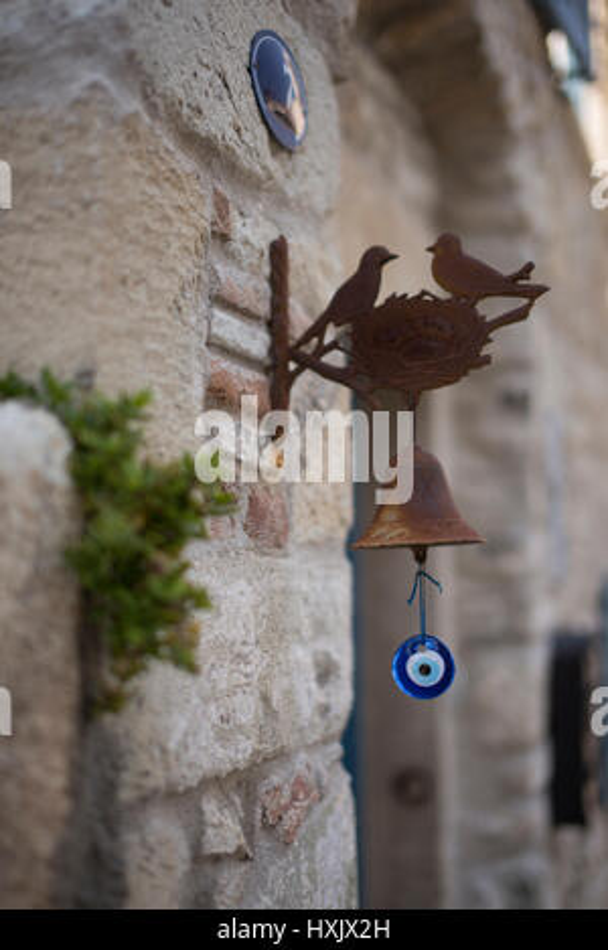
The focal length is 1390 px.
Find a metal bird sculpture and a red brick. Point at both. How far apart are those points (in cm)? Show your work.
Metal bird sculpture: pixel (398, 325), depth ≈ 103.3 cm
Red brick: pixel (268, 515), depth ≈ 104.1 cm
Difference across the image ≈ 17.2 cm
Depth difference = 104.1 - 103.3 = 0.8 cm
Straight-line distance = √(difference across the image² + depth difference²) = √(17.2² + 0.8²) = 17.2 cm
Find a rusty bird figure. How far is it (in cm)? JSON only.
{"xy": [477, 274], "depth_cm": 103.0}
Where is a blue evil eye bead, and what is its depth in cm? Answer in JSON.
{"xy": [424, 667], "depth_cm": 100.8}
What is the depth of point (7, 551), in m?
0.81
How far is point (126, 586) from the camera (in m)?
0.84
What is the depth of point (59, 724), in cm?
83.2
